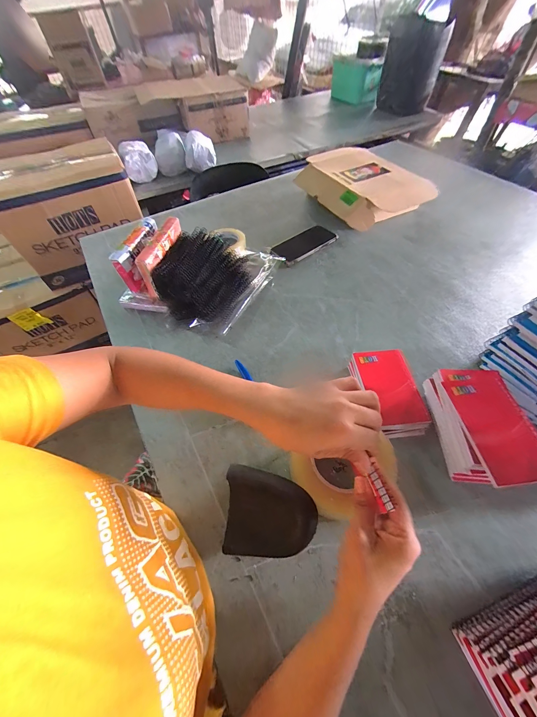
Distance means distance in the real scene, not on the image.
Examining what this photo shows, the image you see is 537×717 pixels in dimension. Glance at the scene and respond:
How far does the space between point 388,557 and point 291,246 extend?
64.0 cm

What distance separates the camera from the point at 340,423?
227mm

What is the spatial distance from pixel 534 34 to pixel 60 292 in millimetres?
2731

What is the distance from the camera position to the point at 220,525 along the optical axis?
350 mm

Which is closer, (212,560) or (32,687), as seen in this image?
(32,687)

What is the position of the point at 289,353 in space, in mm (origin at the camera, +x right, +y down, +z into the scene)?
(38, -10, 499)

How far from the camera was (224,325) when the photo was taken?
0.54m

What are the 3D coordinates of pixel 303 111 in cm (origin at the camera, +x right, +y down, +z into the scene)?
(27.8, -200.3, 216.9)

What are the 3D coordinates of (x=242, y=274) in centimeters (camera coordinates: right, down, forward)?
(-6.1, -19.2, 61.2)

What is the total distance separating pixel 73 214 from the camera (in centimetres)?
106.9

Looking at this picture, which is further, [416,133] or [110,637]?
[416,133]

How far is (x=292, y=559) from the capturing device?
1.057 feet

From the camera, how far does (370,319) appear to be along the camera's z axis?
555 mm

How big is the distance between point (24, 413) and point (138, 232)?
46.3 cm

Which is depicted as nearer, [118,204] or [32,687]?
[32,687]

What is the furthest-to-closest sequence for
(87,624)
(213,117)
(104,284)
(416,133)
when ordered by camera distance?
(416,133) > (213,117) > (104,284) > (87,624)

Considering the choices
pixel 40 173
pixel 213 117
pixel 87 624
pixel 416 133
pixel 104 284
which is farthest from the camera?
pixel 416 133

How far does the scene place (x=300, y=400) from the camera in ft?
0.81

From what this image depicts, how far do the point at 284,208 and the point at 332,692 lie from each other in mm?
952

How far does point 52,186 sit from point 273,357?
1181 mm

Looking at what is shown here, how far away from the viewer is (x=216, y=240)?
60.4 cm

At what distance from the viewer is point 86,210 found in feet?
3.54

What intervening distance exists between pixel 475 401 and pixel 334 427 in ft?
0.81
